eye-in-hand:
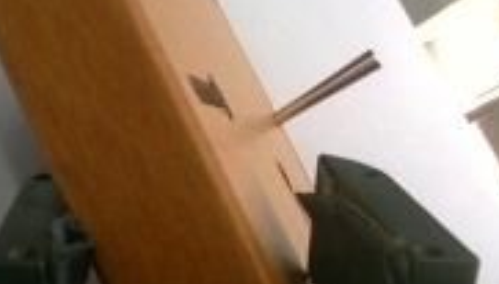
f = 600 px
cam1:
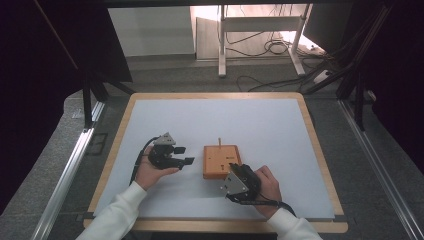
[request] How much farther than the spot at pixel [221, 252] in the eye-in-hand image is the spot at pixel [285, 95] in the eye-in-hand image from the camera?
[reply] Approximately 21.9cm.
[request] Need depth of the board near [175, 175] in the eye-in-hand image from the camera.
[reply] Approximately 7.5cm.
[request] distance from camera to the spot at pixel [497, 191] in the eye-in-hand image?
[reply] Approximately 44.5cm.
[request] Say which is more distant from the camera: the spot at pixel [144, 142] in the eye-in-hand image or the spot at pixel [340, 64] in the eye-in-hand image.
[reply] The spot at pixel [340, 64] in the eye-in-hand image.
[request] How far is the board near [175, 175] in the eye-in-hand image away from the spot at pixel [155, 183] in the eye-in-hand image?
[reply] Approximately 0.3cm.
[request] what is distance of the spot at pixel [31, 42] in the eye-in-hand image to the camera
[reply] Approximately 7.5cm.
